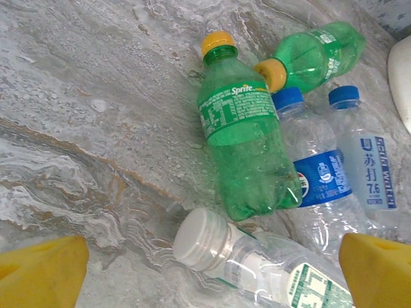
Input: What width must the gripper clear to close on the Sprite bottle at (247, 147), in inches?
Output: Maybe 2.3 inches.
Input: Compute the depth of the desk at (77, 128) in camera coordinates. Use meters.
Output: Estimated at 0.177 meters.
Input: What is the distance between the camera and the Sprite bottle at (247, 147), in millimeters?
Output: Somewhere near 181 millimeters.
